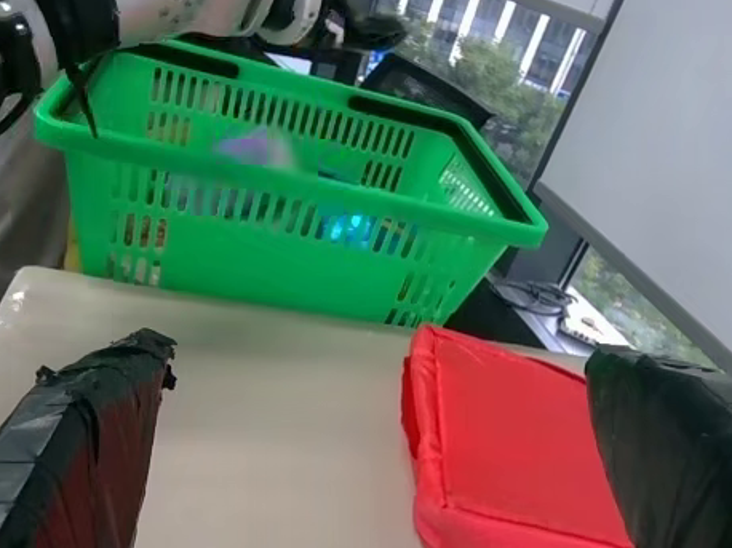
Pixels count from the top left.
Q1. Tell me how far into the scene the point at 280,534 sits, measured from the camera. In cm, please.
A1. Approximately 32.5 cm.

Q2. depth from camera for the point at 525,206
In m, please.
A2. It's about 0.560 m away.

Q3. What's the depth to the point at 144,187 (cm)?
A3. It's about 45.1 cm away.

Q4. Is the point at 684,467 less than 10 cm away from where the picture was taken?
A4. yes

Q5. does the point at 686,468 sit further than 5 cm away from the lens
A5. yes

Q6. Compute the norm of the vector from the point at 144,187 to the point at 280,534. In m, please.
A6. Just about 0.264 m.

